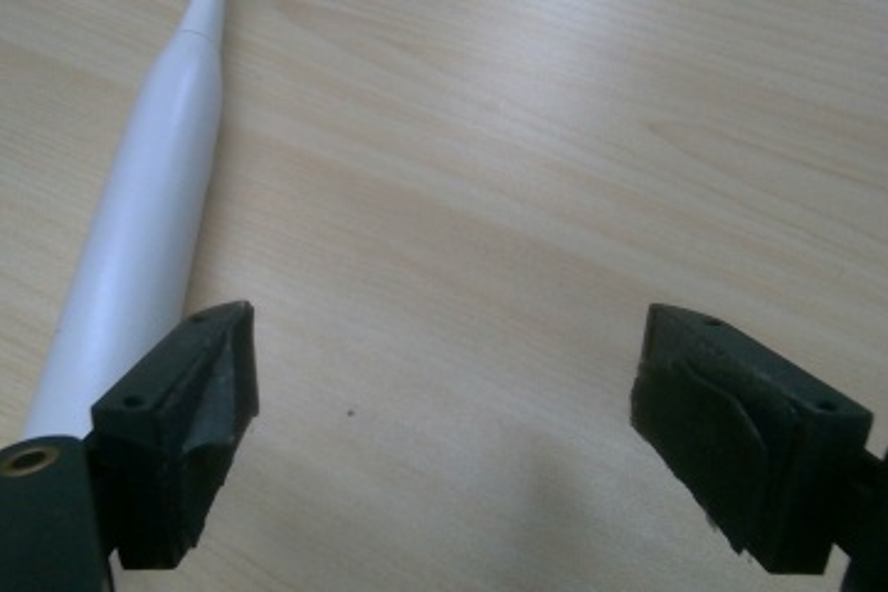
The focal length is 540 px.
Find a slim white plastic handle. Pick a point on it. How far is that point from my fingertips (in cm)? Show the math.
Where the fingertips would meet: pixel (438, 327), depth ≈ 11.2 cm
Slim white plastic handle: pixel (122, 312), depth ≈ 12.3 cm
Ahead = object depth − fingertip depth = 12.3 − 11.2 = 1.1 cm
Right of the fingertips ≈ -7.2 cm
Down from the fingertips ≈ -0.3 cm
Straight-line distance = √(ahead² + right² + down²) = √(1.1² + (-7.2)² + (-0.3)²) = 7.3 cm
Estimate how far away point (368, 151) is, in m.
0.177
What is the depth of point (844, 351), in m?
0.146
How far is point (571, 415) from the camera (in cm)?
13.5
